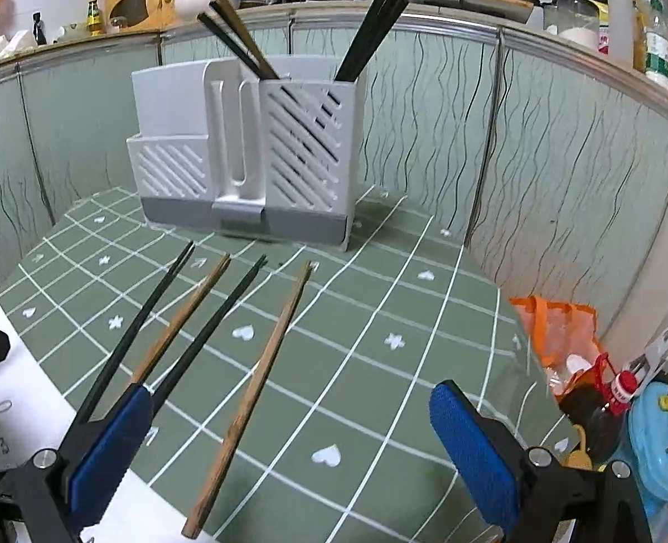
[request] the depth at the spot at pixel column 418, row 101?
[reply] 62.3 centimeters
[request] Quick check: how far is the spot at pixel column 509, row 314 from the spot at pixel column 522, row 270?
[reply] 48.6 centimeters
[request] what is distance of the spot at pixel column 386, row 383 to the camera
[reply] 21.5 centimeters
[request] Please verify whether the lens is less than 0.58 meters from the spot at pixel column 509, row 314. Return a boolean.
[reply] true
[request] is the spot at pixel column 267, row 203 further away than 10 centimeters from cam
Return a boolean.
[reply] true
